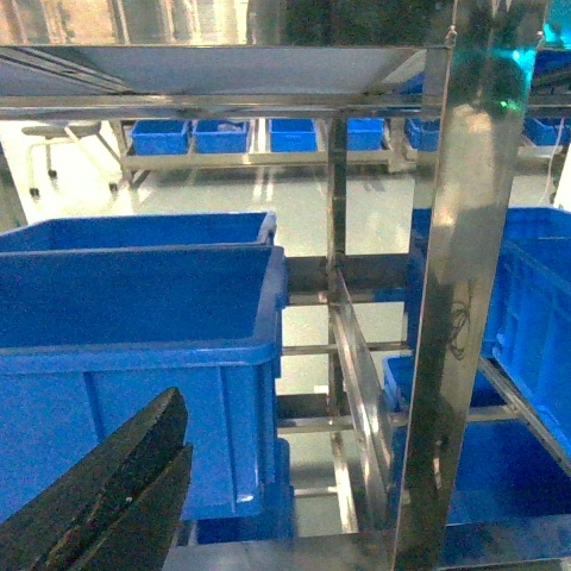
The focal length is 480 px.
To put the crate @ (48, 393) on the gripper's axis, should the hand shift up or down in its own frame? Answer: down
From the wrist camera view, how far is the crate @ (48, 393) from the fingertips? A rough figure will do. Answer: 352 mm
